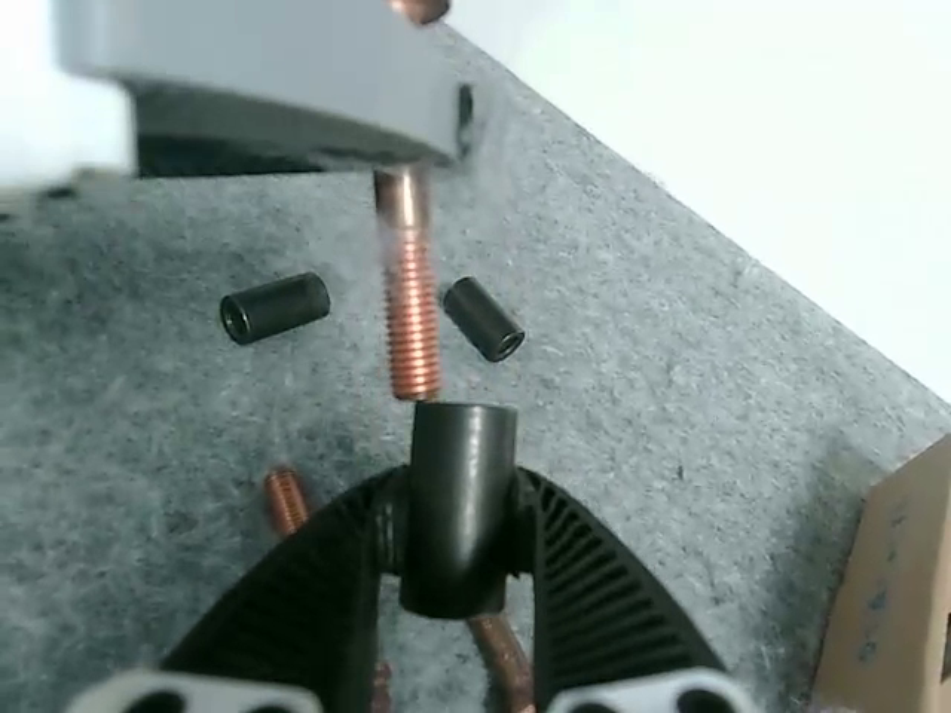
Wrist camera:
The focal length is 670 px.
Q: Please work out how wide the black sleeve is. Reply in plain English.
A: 1.9 cm
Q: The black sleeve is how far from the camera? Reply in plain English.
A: Roughly 11.7 cm from the viewpoint.
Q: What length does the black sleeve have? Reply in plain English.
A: It measures roughly 3.6 cm.
